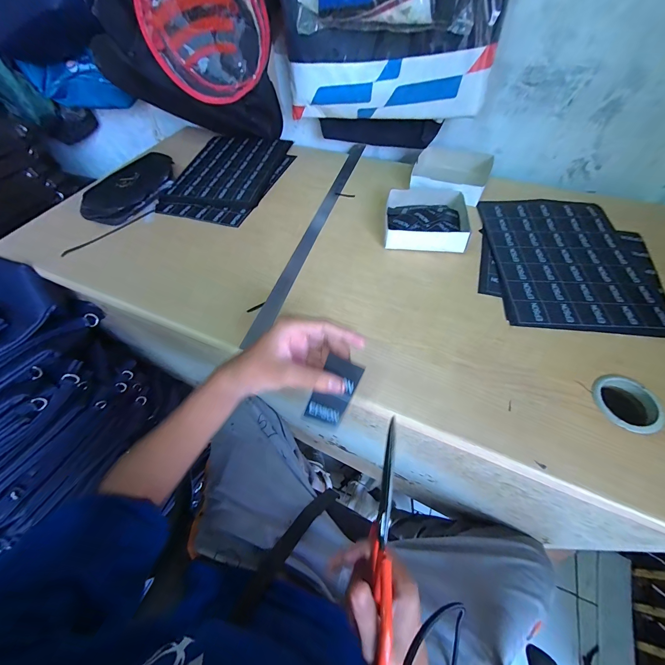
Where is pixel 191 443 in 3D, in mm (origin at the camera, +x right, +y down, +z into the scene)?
(-157, 124, 333)

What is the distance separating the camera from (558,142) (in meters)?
0.607

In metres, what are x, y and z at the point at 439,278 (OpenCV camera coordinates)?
(0.168, -0.084, 0.468)

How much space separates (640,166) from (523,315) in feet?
1.636

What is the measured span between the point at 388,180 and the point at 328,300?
0.374m

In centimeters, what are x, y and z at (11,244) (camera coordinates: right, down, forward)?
(-64.0, -17.6, 59.2)

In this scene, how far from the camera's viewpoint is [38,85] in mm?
765

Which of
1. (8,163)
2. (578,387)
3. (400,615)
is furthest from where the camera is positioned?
(8,163)

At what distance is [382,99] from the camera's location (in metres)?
0.553

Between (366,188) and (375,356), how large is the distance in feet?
1.348

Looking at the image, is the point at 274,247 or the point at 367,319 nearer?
the point at 367,319

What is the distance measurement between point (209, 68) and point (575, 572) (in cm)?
149.4

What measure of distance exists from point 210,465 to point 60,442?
0.309 metres

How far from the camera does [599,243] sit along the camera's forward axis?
19.35 inches

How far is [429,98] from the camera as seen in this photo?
0.529 meters

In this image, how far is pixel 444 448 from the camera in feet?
1.405

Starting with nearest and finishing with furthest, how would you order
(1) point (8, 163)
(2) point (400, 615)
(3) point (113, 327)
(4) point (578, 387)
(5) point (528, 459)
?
1. (2) point (400, 615)
2. (5) point (528, 459)
3. (4) point (578, 387)
4. (3) point (113, 327)
5. (1) point (8, 163)

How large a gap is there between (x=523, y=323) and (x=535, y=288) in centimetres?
7.4

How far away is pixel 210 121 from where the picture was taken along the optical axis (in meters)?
0.755

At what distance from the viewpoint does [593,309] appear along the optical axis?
417 mm

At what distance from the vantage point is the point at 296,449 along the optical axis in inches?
31.40

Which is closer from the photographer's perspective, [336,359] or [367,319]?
[336,359]
